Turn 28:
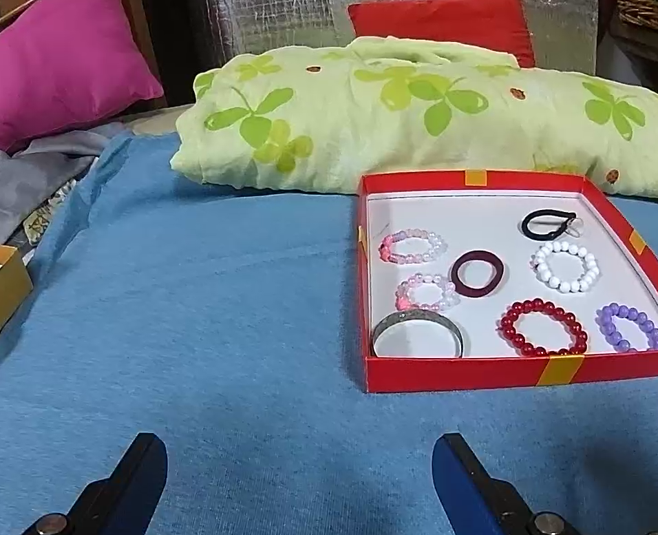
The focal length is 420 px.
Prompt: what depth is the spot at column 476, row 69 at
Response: 470 mm

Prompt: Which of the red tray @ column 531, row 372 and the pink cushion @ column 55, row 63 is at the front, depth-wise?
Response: the red tray

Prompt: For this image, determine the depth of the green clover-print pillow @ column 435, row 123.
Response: 440 mm

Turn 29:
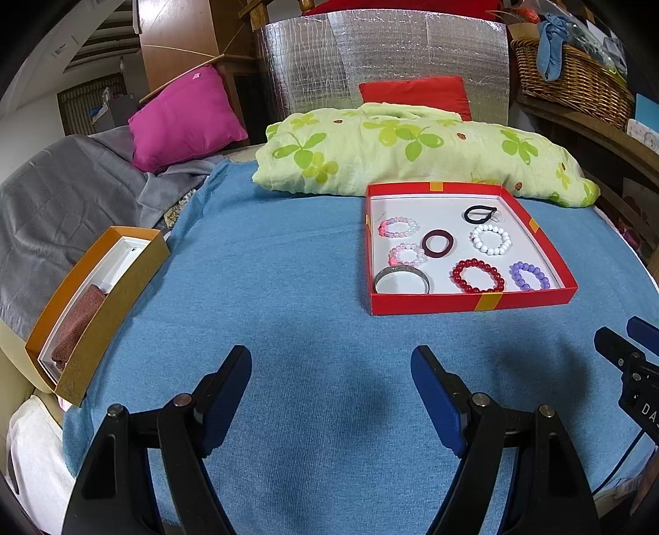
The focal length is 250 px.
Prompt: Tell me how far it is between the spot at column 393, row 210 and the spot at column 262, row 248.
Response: 220 mm

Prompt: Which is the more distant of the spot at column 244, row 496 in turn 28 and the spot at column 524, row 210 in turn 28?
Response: the spot at column 524, row 210 in turn 28

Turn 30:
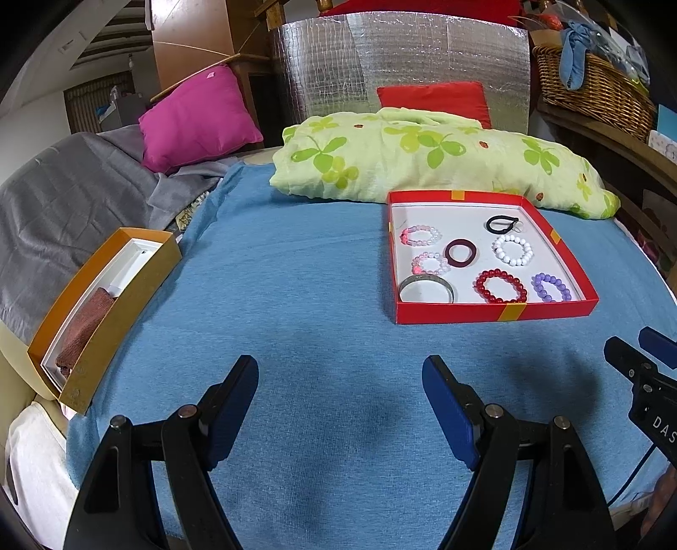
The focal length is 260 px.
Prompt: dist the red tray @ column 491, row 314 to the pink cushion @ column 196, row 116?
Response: 854 mm

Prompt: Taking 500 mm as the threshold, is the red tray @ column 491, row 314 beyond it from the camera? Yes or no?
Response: no

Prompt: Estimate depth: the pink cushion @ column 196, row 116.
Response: 558 mm

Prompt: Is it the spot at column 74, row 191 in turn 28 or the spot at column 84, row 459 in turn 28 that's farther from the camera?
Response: the spot at column 74, row 191 in turn 28

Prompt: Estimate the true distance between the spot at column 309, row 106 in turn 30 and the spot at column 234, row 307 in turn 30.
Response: 953 mm

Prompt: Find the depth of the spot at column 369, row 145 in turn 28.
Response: 448 mm

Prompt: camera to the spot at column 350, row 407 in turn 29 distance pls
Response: 195 mm

